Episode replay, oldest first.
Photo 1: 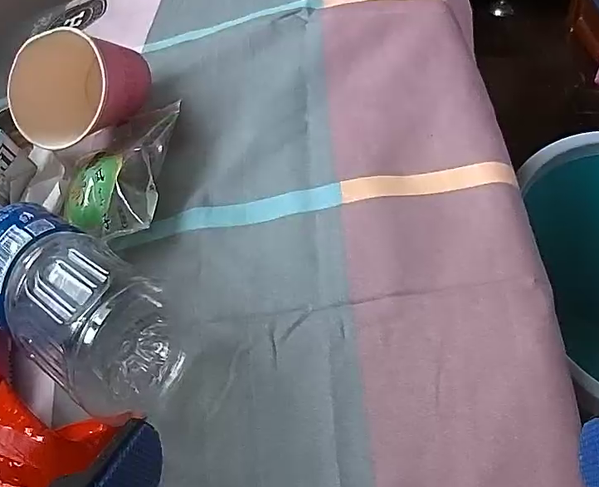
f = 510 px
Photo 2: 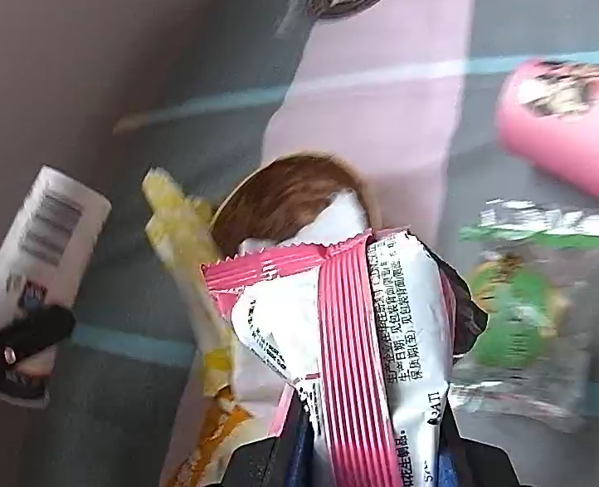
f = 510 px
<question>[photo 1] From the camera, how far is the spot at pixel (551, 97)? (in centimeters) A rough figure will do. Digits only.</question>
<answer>102</answer>
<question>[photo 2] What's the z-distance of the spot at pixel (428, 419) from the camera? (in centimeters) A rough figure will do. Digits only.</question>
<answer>10</answer>
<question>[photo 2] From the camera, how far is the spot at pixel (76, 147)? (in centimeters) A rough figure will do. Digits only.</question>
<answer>50</answer>
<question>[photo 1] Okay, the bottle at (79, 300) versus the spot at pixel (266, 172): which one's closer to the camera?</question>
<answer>bottle at (79, 300)</answer>
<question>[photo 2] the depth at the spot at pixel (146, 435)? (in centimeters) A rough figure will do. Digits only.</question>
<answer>29</answer>
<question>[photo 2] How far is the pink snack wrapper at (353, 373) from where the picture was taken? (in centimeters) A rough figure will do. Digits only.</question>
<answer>11</answer>
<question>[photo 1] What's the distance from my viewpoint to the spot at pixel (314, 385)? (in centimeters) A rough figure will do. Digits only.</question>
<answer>21</answer>
